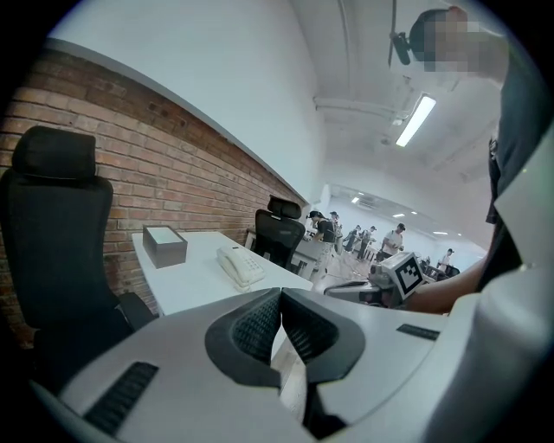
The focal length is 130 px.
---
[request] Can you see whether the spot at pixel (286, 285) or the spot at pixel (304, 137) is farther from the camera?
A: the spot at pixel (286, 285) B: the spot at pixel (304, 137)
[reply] B: the spot at pixel (304, 137)
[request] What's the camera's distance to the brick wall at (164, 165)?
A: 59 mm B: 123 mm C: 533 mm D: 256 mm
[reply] C: 533 mm
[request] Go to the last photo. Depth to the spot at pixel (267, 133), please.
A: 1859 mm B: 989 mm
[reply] B: 989 mm
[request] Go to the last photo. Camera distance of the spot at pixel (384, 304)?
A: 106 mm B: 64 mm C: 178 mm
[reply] C: 178 mm
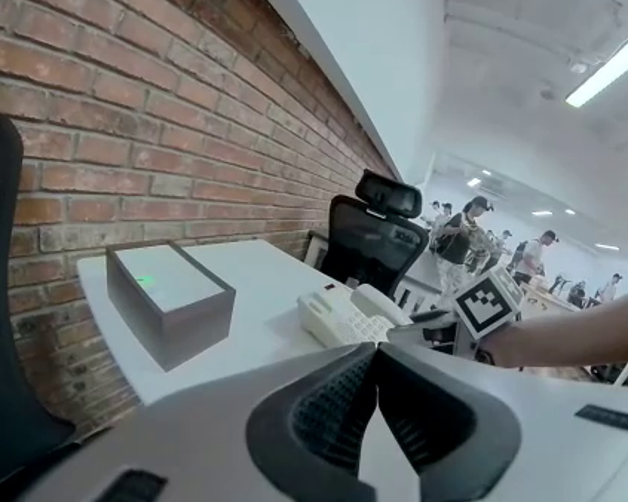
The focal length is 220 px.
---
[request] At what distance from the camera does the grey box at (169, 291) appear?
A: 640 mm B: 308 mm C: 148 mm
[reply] B: 308 mm
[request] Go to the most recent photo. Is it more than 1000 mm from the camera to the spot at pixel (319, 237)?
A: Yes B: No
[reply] A: Yes
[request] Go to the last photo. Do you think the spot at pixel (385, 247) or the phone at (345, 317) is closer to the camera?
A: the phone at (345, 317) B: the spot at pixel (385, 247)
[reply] A: the phone at (345, 317)
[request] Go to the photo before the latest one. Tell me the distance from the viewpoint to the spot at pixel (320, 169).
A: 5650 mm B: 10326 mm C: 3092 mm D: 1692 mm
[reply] C: 3092 mm
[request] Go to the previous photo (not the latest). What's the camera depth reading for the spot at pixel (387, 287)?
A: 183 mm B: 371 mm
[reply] A: 183 mm
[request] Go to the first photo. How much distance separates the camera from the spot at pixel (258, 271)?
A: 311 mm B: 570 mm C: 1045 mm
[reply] B: 570 mm
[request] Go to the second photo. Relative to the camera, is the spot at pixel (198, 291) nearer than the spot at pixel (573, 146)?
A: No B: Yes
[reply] B: Yes
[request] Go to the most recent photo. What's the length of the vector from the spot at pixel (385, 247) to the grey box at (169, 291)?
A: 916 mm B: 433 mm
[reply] A: 916 mm
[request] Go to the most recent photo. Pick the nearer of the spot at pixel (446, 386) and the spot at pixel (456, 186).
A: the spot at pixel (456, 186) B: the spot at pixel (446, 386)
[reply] B: the spot at pixel (446, 386)
